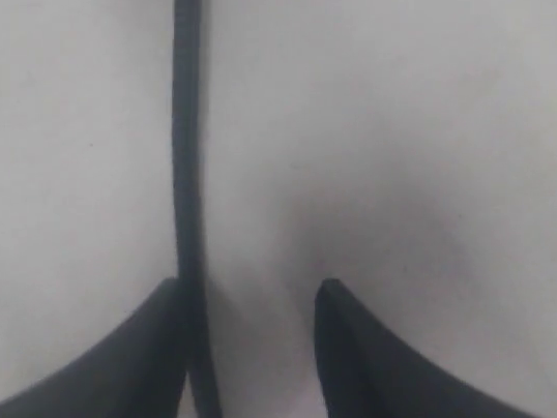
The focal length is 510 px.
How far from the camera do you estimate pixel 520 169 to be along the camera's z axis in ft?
0.409

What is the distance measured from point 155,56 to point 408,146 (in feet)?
0.222

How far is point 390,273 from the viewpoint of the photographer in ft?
0.421

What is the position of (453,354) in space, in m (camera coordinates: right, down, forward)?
(0.043, 0.035, 0.129)

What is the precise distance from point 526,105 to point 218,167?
75 millimetres

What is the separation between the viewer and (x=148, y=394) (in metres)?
0.081

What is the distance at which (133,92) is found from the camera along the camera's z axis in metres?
0.130

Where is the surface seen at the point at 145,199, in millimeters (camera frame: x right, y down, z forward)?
(-35, -3, 131)

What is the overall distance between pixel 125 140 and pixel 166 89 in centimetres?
1.7

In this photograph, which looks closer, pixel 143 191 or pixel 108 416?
pixel 108 416

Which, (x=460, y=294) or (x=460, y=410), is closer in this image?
(x=460, y=410)

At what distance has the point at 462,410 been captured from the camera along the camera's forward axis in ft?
0.220

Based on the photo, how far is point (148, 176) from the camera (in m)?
0.131

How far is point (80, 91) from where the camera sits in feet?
0.428

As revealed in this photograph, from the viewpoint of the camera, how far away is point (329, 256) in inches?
5.09

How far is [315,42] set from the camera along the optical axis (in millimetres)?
126

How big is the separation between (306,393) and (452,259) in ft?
0.163

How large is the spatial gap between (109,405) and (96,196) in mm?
77

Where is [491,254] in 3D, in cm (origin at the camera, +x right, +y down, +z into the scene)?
(5.1, 1.1, 12.7)

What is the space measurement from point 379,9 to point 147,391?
9.9 cm

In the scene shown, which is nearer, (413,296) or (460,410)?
(460,410)
